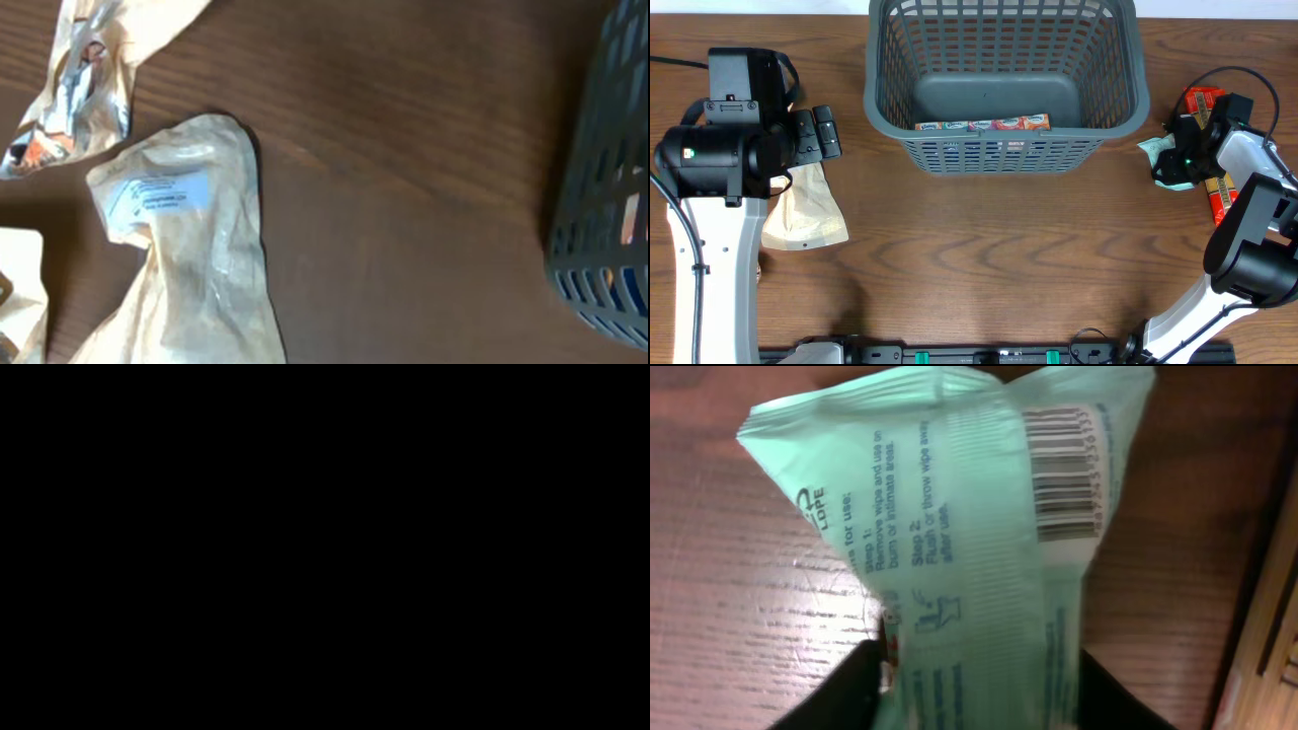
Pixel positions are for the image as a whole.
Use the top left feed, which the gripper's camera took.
| nearer to lens (pixel x=628, y=304 / the beige pouch at x=176, y=298) | Pixel x=628, y=304 |
| spatial distance the crumpled packet at x=114, y=38 to pixel x=563, y=328 | 35.8 cm |
| spatial distance the beige pouch at x=176, y=298 to pixel x=110, y=141 | 12.4 cm |
| depth of the crumpled packet at x=114, y=38 | 37.4 cm |
